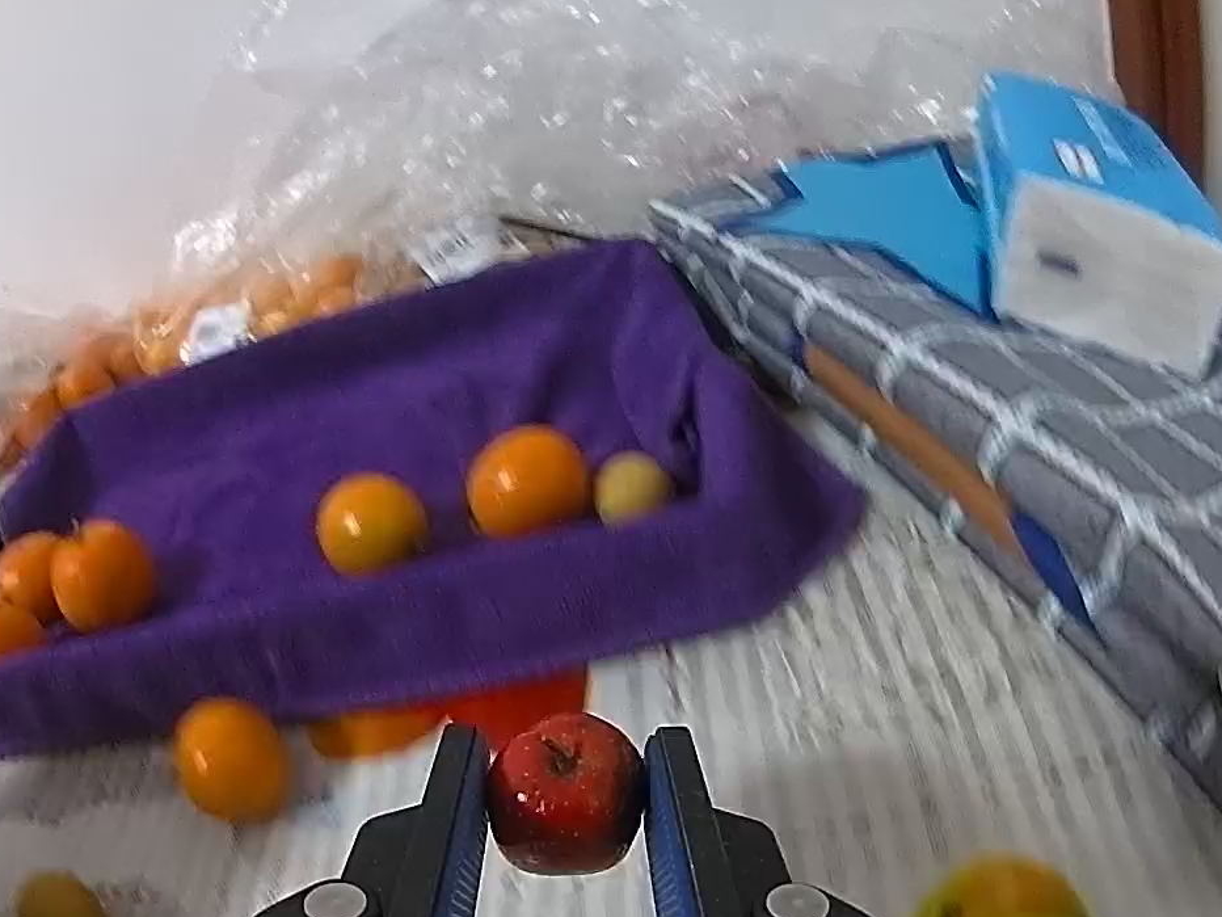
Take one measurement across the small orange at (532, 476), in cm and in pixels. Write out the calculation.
True size ≈ 3.7 cm
Endpoints: (467, 497), (585, 461)
Apparent size = √((585 - 467)² + (497 - 461)²) = 123 px
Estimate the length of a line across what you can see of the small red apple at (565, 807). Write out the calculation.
True size ≈ 2.3 cm
Endpoints: (561, 714), (568, 873)
Apparent size = √((568 - 561)² + (873 - 714)²) = 159 px
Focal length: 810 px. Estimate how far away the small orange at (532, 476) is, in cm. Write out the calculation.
Depth = focal length · true size / apparent size = 810 · 3.7 / 123 = 24.4 cm
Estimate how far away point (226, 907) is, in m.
0.181
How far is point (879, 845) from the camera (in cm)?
15.6
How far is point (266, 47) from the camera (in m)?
0.427
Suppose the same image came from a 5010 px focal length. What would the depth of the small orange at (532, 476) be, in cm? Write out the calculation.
Depth = focal length · true size / apparent size = 5010 · 3.7 / 123 = 150.7 cm
